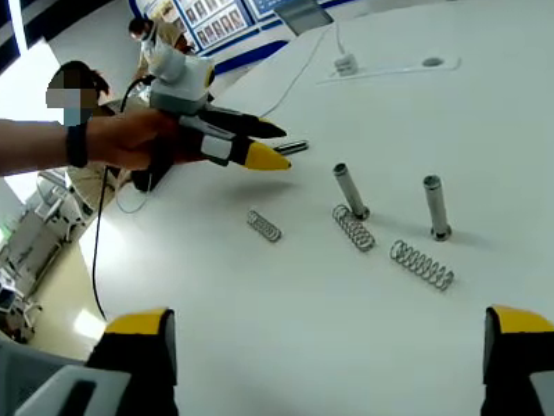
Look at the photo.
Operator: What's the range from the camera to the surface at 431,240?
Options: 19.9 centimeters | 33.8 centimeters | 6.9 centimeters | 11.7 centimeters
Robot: 19.9 centimeters
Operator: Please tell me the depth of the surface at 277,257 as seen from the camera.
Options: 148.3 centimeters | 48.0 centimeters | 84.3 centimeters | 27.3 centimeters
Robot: 27.3 centimeters
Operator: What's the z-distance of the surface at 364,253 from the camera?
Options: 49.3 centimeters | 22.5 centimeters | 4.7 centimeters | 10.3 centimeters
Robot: 22.5 centimeters
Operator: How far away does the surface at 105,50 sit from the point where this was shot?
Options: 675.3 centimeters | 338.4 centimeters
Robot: 338.4 centimeters
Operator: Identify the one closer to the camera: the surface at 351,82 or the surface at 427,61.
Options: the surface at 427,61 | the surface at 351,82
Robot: the surface at 427,61
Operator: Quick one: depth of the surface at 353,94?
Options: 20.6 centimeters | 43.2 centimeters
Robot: 43.2 centimeters
